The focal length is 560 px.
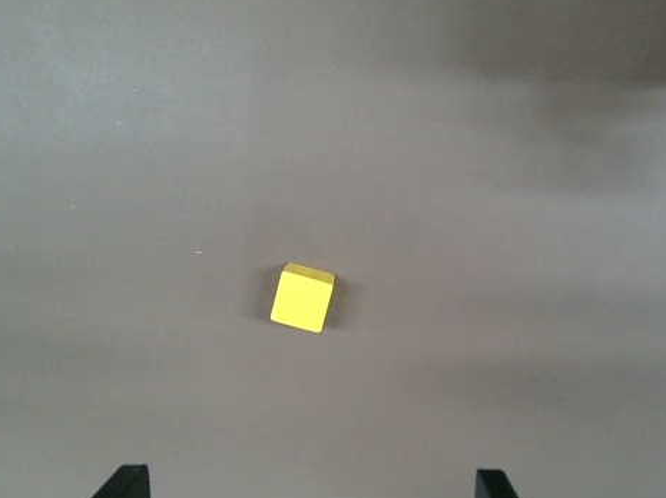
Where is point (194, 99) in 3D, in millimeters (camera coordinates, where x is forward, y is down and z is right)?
(540, -141, -132)

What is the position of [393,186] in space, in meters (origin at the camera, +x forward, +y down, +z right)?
(0.544, -0.060, 0.059)

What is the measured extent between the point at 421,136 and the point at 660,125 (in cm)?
23.0

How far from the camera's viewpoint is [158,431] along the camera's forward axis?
1.950 ft

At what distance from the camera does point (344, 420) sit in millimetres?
584

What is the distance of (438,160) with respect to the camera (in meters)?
0.539

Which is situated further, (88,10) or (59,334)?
(59,334)

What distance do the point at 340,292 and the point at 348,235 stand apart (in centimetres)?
5.9

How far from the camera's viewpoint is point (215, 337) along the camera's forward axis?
0.575m

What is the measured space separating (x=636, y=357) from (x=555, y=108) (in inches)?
10.68

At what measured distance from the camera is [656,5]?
1.671 feet

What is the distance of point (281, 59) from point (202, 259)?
0.683 feet

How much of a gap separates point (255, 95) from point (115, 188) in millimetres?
166

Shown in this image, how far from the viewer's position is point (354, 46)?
526 mm

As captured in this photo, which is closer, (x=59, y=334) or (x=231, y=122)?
(x=231, y=122)

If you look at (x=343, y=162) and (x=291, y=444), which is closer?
(x=343, y=162)

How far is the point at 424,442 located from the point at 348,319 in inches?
6.34

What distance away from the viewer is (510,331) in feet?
1.843

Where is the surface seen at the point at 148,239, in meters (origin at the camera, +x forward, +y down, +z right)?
(0.562, -0.009, -0.184)

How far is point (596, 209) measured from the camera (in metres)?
0.539

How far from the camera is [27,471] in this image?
608 millimetres
